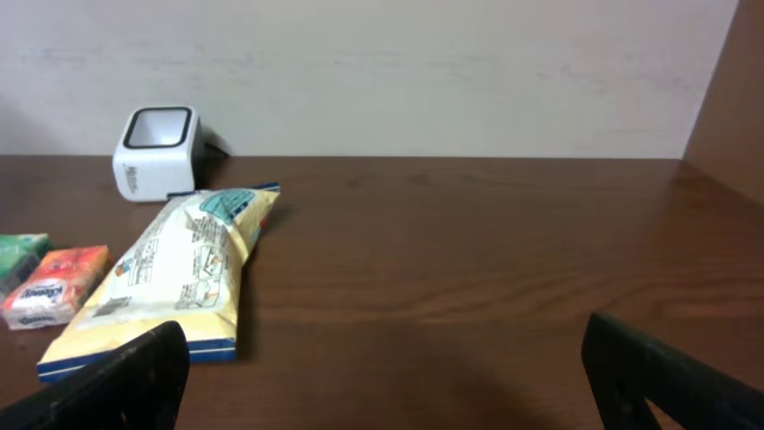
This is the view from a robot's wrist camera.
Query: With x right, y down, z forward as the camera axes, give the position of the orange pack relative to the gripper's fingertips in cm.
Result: [-25.5, 3.4, 19.8]
